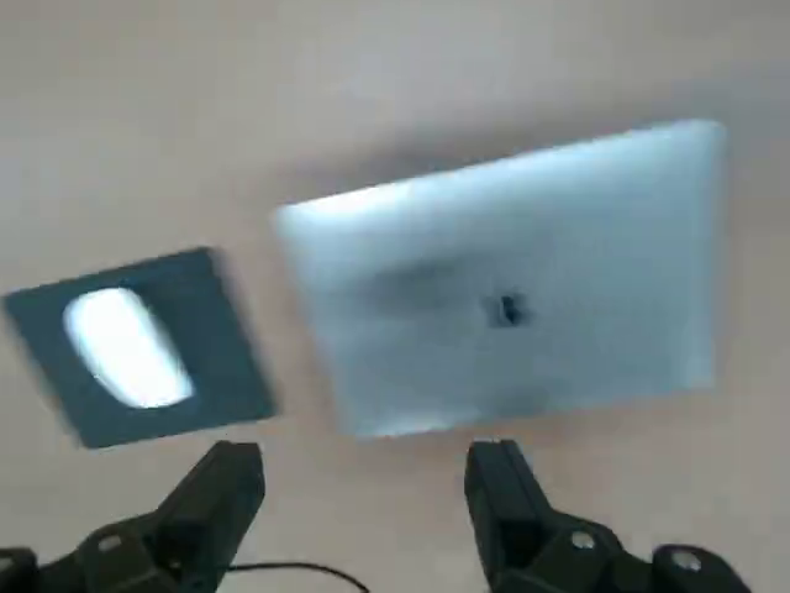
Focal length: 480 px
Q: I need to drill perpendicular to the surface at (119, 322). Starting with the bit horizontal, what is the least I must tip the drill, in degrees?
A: 87
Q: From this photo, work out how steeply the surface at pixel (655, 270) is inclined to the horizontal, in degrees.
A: 1
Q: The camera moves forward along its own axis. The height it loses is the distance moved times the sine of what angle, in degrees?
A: 69
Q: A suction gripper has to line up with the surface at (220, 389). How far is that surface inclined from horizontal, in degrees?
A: 1
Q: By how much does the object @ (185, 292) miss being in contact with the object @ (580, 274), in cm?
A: 5.5
